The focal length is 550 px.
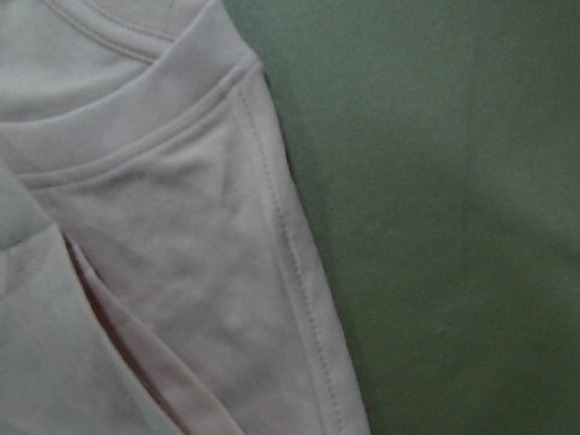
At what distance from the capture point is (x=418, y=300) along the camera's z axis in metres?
0.152

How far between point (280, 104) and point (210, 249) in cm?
4.6

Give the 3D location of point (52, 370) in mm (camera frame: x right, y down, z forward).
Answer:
(-71, 46, 161)

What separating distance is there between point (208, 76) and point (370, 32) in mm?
48

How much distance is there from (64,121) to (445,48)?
11.3cm

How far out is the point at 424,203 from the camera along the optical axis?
6.03 inches

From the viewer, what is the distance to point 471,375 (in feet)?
0.489

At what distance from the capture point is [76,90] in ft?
0.543

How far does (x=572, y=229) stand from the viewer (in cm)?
14.8

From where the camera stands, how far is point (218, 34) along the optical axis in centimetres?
16.1

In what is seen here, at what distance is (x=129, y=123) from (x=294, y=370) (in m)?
0.086

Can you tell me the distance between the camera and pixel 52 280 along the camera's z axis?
16.3 centimetres

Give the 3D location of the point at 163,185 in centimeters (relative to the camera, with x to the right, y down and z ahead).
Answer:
(-3.7, -0.9, 16.1)

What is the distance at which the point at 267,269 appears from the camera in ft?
0.510

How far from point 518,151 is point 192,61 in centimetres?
9.5

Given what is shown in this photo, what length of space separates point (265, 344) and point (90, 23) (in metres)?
0.109

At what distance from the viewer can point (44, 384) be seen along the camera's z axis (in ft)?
0.527

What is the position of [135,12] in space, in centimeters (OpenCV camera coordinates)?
(-4.6, -6.1, 16.5)
